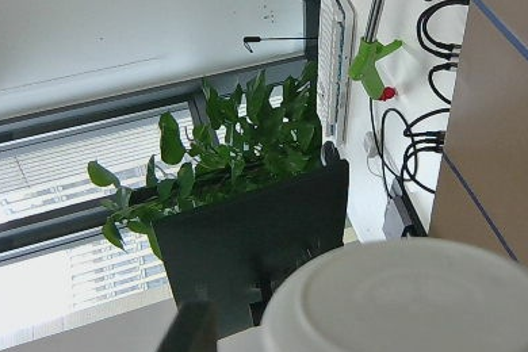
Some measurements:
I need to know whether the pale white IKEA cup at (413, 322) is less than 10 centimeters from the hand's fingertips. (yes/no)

yes

